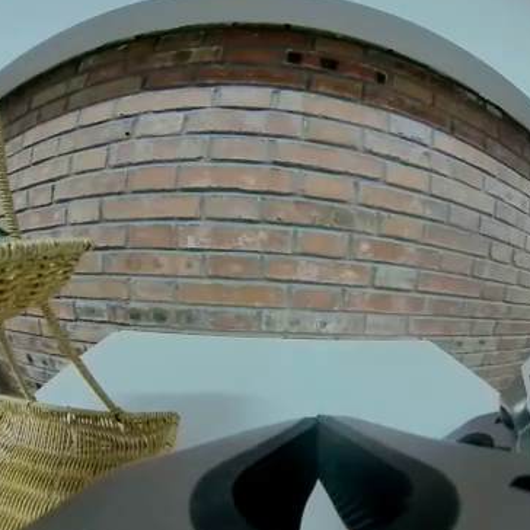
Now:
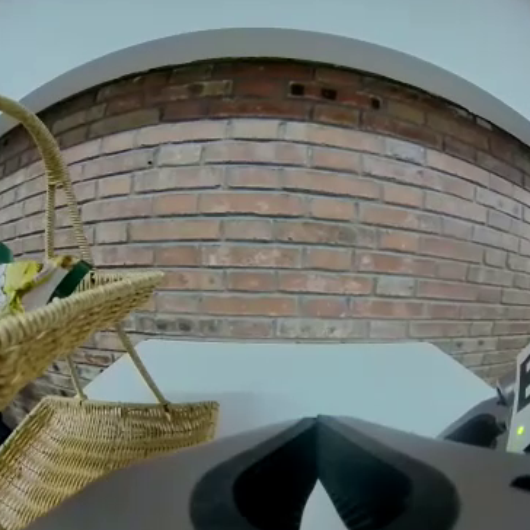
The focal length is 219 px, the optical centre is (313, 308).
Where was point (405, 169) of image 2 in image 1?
[410, 149]
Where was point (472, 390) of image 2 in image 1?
[474, 393]
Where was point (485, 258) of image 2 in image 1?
[491, 252]
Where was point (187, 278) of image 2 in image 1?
[161, 262]
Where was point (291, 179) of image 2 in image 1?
[283, 152]
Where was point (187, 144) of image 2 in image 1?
[168, 113]
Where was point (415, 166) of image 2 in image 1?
[421, 147]
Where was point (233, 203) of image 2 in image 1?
[216, 176]
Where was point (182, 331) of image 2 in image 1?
[157, 321]
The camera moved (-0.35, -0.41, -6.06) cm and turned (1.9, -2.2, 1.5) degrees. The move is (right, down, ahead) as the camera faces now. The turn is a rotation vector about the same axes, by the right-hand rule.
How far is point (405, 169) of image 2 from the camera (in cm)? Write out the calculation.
In image 1: (410, 149)
Lens distortion: too large to triangulate
Depth ≈ 47.8 cm
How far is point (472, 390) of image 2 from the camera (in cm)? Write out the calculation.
In image 1: (474, 393)
Lens distortion: too large to triangulate
Depth ≈ 37.3 cm
